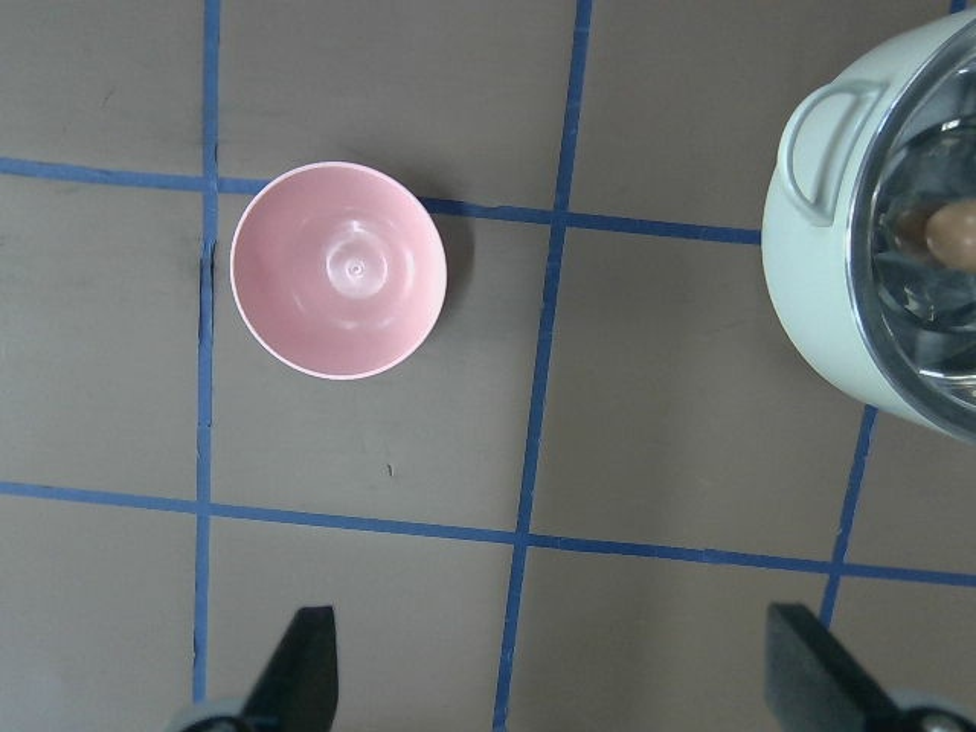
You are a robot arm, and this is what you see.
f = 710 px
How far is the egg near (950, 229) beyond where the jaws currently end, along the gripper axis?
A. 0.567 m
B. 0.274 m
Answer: B
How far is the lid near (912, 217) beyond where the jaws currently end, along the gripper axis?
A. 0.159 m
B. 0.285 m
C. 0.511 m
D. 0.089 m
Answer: B
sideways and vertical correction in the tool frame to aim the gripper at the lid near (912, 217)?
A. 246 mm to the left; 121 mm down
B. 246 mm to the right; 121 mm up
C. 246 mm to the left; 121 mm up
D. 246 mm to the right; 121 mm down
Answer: B
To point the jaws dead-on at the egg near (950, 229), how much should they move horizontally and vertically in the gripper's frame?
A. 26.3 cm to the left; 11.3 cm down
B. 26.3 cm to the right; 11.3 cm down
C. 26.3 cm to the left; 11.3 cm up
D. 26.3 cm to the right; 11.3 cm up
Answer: D
